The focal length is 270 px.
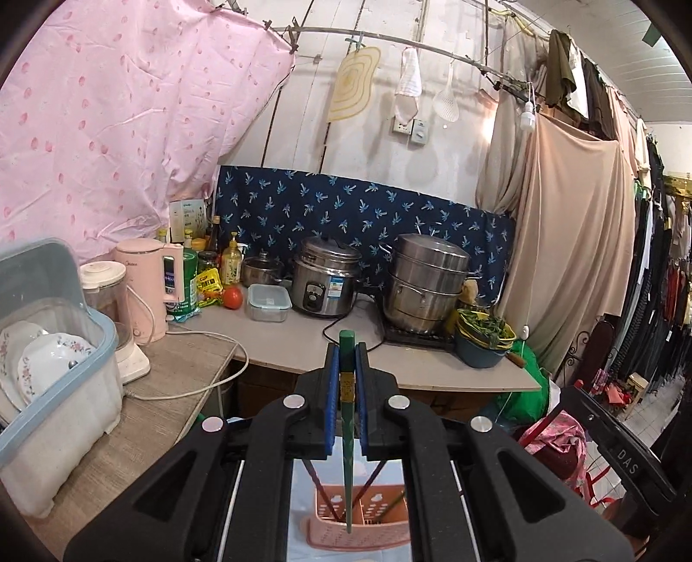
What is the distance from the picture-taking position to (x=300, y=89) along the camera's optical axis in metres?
1.03

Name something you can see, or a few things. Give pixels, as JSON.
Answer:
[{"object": "green chopstick", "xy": [347, 432]}, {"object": "pink holder", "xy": [358, 525]}]

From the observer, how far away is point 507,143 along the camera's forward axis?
1006mm

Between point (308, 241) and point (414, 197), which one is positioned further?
point (414, 197)

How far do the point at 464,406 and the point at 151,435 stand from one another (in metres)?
1.01

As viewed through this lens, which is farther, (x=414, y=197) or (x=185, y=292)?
(x=414, y=197)

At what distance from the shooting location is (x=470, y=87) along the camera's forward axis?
1035 millimetres

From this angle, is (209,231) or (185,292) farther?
(209,231)

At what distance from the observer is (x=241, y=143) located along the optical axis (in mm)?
1094

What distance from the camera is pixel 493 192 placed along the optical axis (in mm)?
1126

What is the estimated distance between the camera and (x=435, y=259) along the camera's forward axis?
2.681 ft

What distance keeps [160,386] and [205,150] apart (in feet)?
2.77

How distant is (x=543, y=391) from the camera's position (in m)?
0.89

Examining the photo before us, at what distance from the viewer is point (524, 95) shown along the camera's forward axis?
862 millimetres

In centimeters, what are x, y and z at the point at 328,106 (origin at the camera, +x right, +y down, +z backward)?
(-8.8, -82.6, -107.3)

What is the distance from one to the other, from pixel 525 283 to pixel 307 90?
138.9 centimetres

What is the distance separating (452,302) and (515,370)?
0.40 meters

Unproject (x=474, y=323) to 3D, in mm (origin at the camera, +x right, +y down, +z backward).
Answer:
(431, 146, -816)
